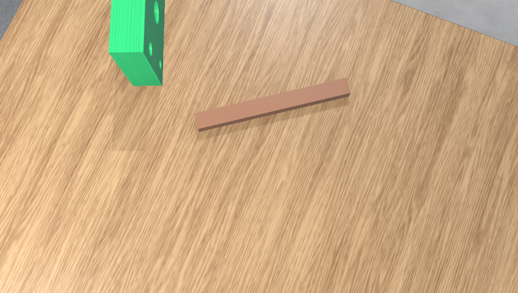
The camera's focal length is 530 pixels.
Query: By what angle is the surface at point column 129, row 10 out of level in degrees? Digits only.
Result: 0
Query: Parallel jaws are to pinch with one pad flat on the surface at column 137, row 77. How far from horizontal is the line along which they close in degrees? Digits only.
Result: 0
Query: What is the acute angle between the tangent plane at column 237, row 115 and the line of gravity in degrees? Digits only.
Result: 90
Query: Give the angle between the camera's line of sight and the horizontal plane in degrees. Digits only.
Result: 77
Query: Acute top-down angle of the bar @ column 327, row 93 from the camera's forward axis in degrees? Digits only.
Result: 78
